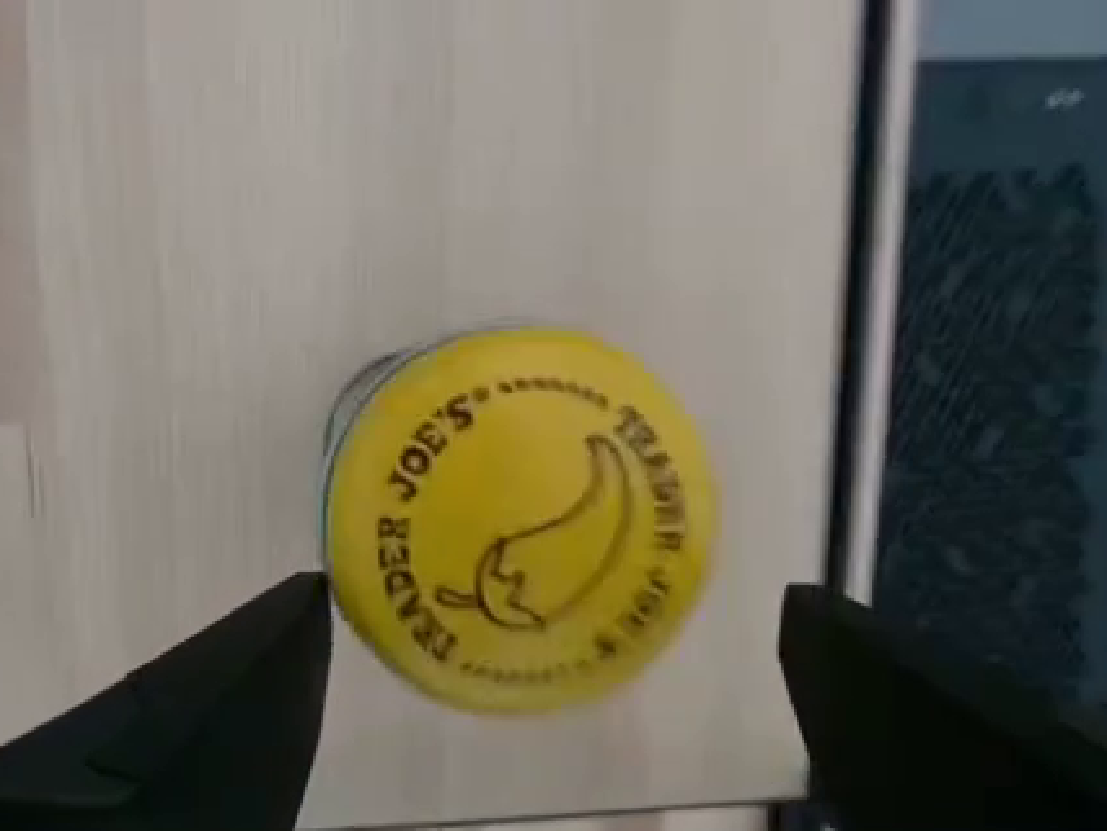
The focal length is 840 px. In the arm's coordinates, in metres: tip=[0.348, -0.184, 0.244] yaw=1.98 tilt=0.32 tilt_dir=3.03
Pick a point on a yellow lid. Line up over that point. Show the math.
Yellow lid: pixel (521, 513)
Spot straight below the gripper: (563, 615)
Offset right in the picture: about -0.008 m
Offset up in the picture: about 0.014 m
Picture right, in the arm's axes = (cos(yaw), sin(yaw)) = (cos(1.98), sin(1.98)) = (-0.398, 0.917)
Picture up, in the arm's axes = (-sin(yaw), cos(yaw)) = (-0.917, -0.398)
Move = offset right * picture right + offset up * picture up = -0.008 * (-0.398, 0.917) + 0.014 * (-0.917, -0.398) = (-0.010, -0.013) m
New position = tip + move = (0.348, -0.184) + (-0.010, -0.013) = (0.338, -0.197) m
Distance to move = sqrt((-0.010)^2 + (-0.013)^2) = 0.016 m
Lined up to begin with (within 0.02 m)? 0.016 < 0.02, so yes
